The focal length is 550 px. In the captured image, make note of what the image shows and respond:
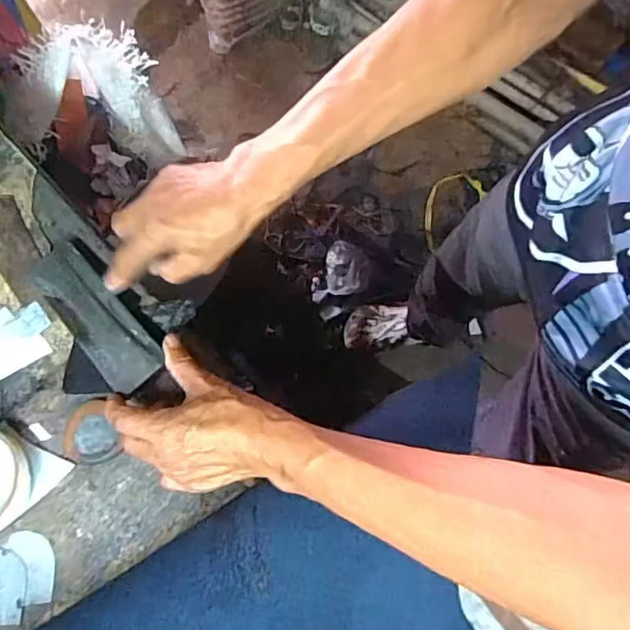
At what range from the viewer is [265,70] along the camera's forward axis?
1.42 metres

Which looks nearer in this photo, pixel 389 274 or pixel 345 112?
pixel 345 112

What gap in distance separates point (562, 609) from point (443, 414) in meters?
0.17

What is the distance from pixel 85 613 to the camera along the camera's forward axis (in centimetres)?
40.3

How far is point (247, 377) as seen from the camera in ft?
4.20

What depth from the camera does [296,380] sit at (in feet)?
4.29

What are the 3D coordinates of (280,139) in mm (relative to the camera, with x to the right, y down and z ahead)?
(-26, -130, 396)

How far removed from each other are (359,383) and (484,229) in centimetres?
67.8

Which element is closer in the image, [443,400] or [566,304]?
[443,400]

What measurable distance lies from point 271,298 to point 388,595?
3.221ft

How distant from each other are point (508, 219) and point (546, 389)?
213 mm

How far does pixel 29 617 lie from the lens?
17.49 inches

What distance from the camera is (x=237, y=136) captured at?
1360 mm

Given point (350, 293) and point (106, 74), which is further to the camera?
point (350, 293)

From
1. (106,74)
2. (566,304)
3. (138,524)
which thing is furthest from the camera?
(106,74)

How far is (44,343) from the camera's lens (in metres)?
0.48

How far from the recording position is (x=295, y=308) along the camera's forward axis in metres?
1.34

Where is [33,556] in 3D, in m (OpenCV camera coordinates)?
(-0.235, 0.200, 0.448)

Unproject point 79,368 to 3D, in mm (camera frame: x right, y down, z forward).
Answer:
(-210, 47, 471)

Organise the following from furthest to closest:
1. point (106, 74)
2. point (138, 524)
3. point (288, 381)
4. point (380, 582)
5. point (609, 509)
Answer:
point (288, 381)
point (106, 74)
point (138, 524)
point (380, 582)
point (609, 509)

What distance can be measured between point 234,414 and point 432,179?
3.794 feet

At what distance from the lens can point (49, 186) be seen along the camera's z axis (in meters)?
0.49

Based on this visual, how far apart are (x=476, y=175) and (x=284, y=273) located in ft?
1.80
